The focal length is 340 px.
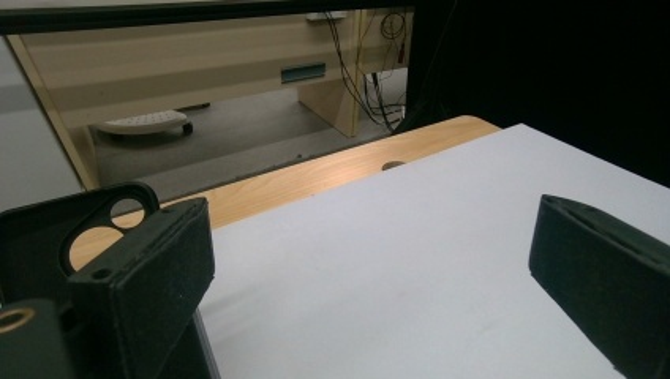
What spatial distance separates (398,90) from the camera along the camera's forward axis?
1867 mm

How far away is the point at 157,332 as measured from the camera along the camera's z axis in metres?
0.065

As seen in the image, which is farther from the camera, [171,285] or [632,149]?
[632,149]

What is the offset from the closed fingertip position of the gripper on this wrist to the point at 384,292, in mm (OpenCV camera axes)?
(32, 81, 179)

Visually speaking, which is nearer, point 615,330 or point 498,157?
point 615,330

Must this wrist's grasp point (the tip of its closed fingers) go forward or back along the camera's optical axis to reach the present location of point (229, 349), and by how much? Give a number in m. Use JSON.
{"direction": "forward", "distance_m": 0.135}

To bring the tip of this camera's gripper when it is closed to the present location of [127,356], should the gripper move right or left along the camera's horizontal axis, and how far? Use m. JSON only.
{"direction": "left", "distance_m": 0.044}

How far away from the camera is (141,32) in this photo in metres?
1.099

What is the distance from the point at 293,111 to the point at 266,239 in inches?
71.27

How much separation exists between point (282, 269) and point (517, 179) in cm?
32.3

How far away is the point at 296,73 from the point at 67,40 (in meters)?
0.788

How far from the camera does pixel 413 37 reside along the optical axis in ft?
4.436

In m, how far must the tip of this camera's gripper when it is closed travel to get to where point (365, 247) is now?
0.228

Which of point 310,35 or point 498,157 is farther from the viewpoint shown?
point 310,35

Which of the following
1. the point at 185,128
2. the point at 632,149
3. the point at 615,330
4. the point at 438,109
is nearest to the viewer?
the point at 615,330

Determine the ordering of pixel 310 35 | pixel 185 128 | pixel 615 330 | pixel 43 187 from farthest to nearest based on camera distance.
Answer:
pixel 185 128, pixel 310 35, pixel 43 187, pixel 615 330

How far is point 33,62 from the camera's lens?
1001 millimetres

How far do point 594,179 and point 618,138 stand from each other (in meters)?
0.770

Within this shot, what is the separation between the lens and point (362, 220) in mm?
367

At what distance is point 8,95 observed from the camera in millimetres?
984

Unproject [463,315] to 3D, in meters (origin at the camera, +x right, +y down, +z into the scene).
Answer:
(0.104, 0.102, 0.277)

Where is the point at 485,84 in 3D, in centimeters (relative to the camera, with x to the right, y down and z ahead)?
(65.9, -46.1, 150.3)

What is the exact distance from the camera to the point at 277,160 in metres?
1.626

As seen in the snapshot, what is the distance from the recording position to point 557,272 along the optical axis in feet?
0.271

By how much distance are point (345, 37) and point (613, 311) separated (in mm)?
1587

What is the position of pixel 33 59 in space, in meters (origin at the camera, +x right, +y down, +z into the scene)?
(-0.885, -0.381, 0.998)

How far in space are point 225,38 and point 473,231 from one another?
120.3cm
